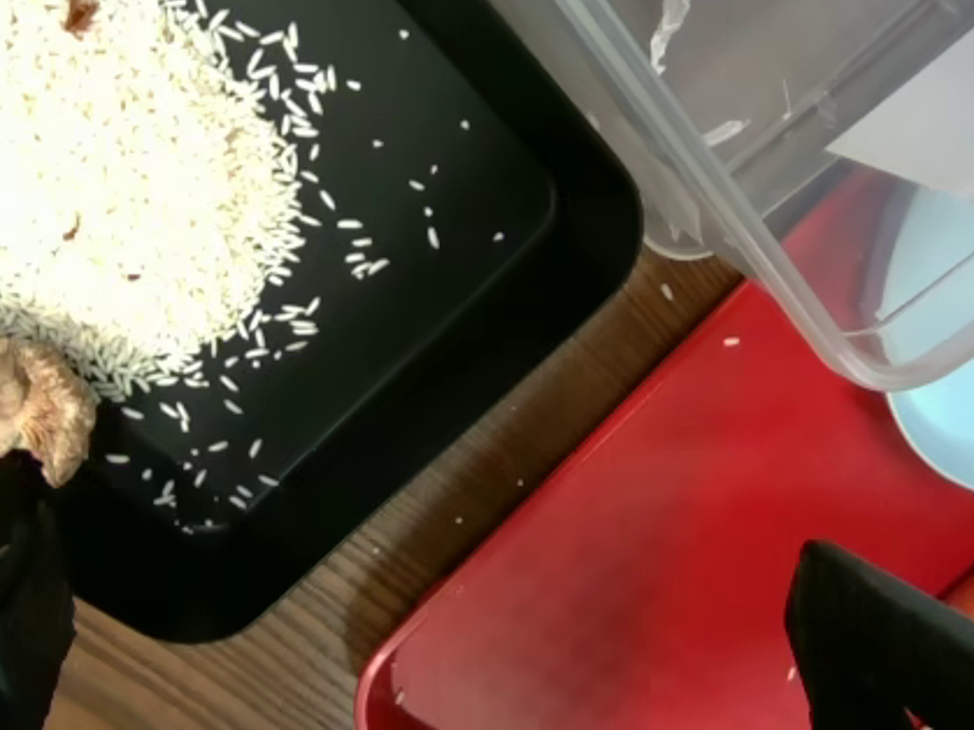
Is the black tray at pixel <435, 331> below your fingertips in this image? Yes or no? No
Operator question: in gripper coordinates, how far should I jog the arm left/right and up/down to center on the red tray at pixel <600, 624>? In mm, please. Right 68mm and down 170mm
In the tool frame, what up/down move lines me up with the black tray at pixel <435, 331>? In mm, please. Down 38mm
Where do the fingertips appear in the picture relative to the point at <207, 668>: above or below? Above
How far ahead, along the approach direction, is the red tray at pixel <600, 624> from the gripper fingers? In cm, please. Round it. About 14cm
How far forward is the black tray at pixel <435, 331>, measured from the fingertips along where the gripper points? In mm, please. About 141mm
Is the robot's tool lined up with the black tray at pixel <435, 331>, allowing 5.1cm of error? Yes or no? Yes
